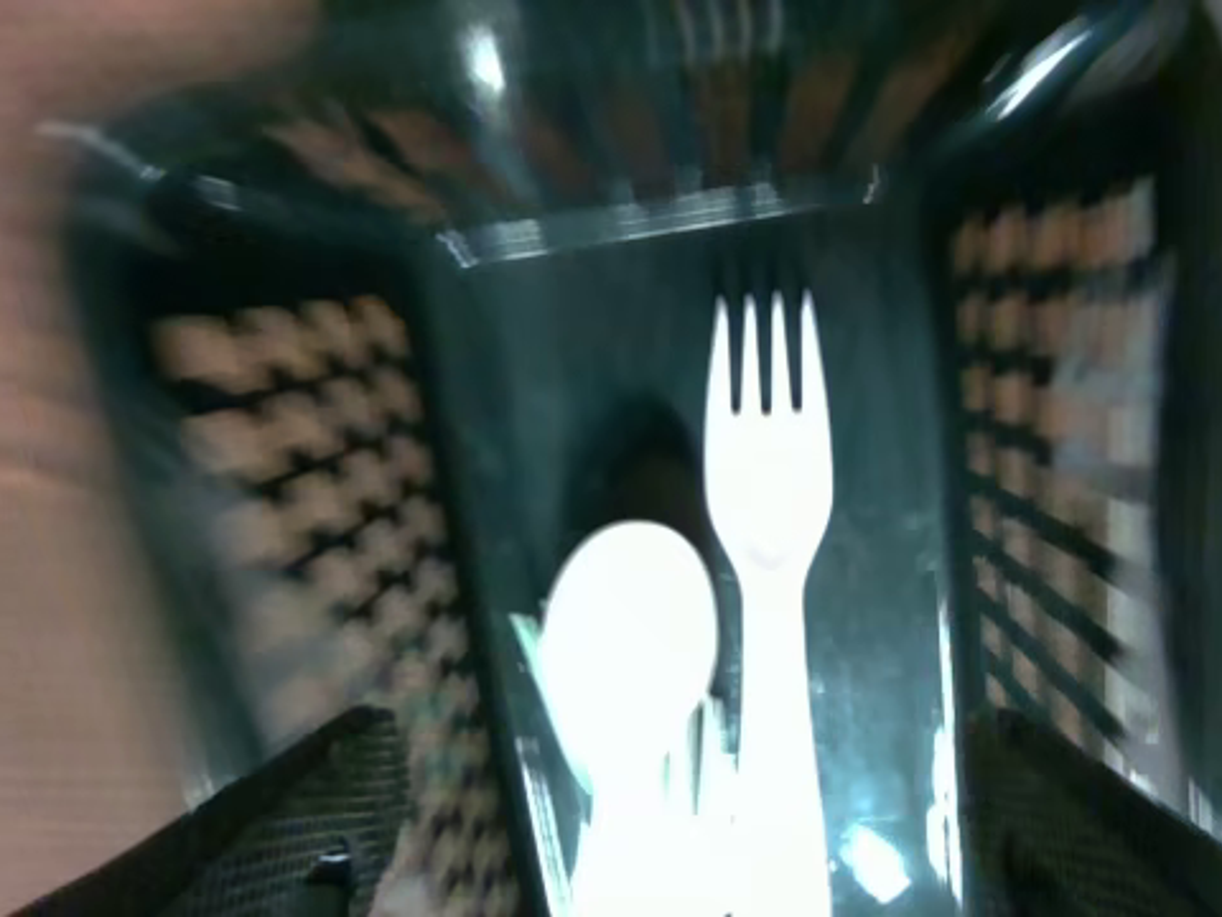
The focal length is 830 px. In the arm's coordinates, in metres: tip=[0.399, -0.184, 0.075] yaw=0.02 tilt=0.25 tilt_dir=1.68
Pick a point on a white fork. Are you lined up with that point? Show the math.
White fork: at (767, 449)
Going straight down, the gripper lands at: (681, 544)
Offset right in the image ≈ 0.017 m
Offset up in the image ≈ 0.021 m
Image right, in the arm's axes = (cos(yaw), sin(yaw)) = (cos(0.02), sin(0.02)) = (1.000, 0.020)
Image up, in the arm's axes = (-sin(yaw), cos(yaw)) = (-0.020, 1.000)
Move = offset right * image right + offset up * image up = 0.017 * (1.000, 0.020) + 0.021 * (-0.020, 1.000) = (0.017, 0.021) m
Goal = tip + move = (0.399, -0.184) + (0.017, 0.021) = (0.416, -0.163) m
Length of the move = sqrt(0.017^2 + 0.021^2) = 0.027 m
Lined up (within 0.02 m)? 0.027 >= 0.02, so no
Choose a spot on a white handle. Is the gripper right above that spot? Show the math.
White handle: at (798, 867)
Going straight down, the gripper lands at: (681, 544)
Offset right in the image ≈ 0.027 m
Offset up in the image ≈ -0.077 m
Image right, in the arm's axes = (cos(yaw), sin(yaw)) = (cos(0.02), sin(0.02)) = (1.000, 0.020)
Image up, in the arm's axes = (-sin(yaw), cos(yaw)) = (-0.020, 1.000)
Move = offset right * image right + offset up * image up = 0.027 * (1.000, 0.020) + (-0.077) * (-0.020, 1.000) = (0.029, -0.076) m
Goal = tip + move = (0.399, -0.184) + (0.029, -0.076) = (0.428, -0.260) m
Length of the move = sqrt(0.029^2 + (-0.076)^2) = 0.081 m
Lined up (within 0.02 m)? 0.081 >= 0.02, so no
